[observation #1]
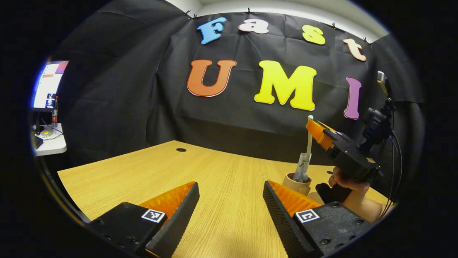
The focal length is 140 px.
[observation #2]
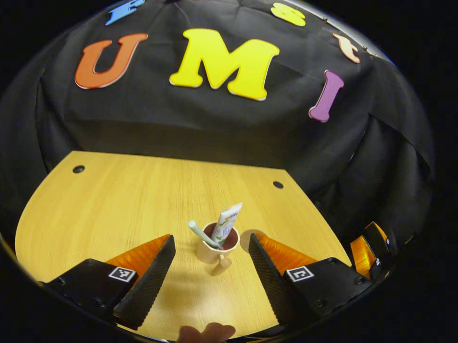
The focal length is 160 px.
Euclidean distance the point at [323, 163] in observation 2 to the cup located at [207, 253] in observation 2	808 mm
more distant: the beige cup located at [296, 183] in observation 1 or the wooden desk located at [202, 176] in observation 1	The wooden desk
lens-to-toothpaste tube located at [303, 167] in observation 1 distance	281 mm
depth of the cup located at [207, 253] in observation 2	248 mm
